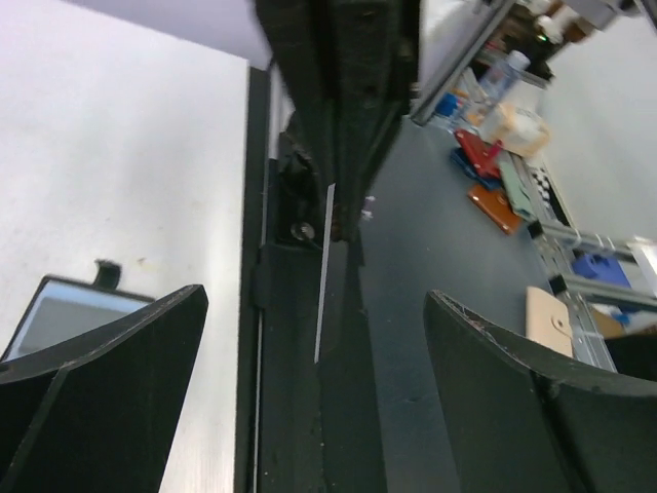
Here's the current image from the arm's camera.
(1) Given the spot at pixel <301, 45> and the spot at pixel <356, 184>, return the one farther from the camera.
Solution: The spot at pixel <356, 184>
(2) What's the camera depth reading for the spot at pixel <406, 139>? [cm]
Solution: 75.1 centimetres
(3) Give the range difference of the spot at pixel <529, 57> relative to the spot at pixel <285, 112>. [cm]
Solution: 56.1 centimetres
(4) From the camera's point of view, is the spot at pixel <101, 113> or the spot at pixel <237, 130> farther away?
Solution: The spot at pixel <237, 130>
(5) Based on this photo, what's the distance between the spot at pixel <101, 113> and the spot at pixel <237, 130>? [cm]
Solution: 17.6 centimetres
